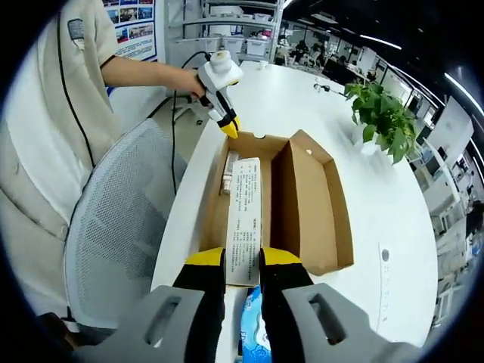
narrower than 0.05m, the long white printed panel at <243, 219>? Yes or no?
Yes
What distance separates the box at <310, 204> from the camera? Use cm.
29.4
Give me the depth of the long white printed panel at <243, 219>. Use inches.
4.9
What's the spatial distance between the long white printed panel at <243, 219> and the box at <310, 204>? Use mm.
216
